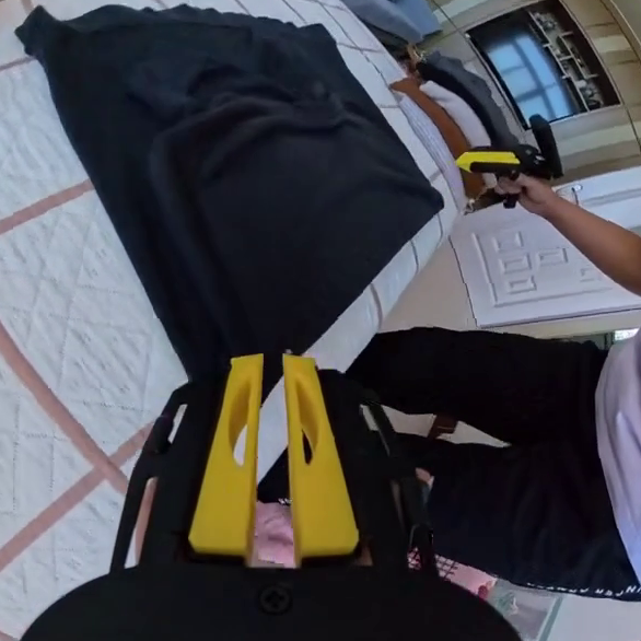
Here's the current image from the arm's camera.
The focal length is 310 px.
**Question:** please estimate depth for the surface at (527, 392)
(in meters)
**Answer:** approx. 0.368 m

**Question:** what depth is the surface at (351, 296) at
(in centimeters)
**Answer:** approx. 32.3 cm

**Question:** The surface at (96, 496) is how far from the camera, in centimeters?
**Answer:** approx. 13.2 cm

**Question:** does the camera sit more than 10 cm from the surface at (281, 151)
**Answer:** yes

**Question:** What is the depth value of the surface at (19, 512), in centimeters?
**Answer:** approx. 9.5 cm

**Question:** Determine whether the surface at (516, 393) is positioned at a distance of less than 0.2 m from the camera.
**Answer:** no

